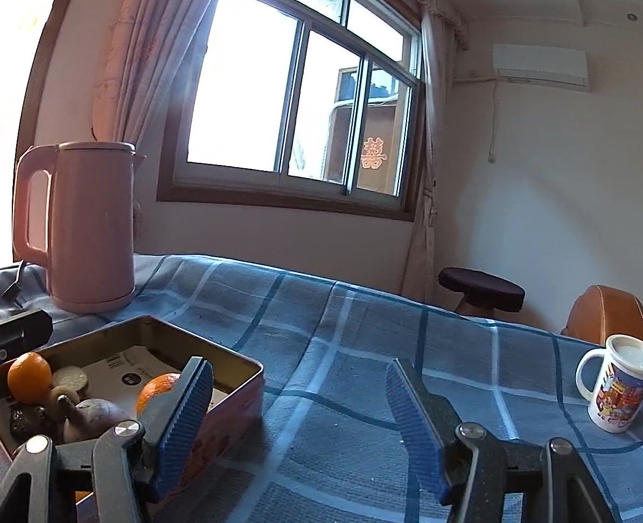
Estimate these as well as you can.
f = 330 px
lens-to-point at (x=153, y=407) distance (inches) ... 3.1
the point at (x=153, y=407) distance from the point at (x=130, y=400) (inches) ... 7.9
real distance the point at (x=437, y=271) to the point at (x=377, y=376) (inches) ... 93.5
